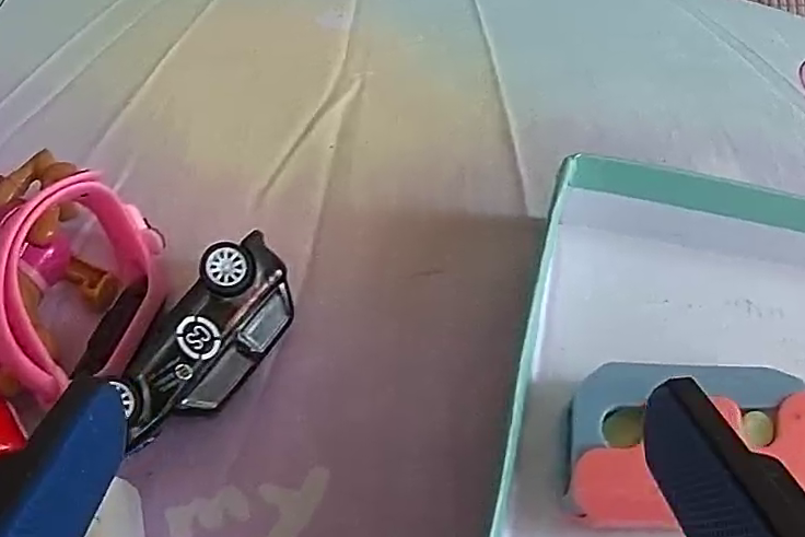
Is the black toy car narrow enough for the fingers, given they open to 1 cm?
no

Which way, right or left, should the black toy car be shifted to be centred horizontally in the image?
right

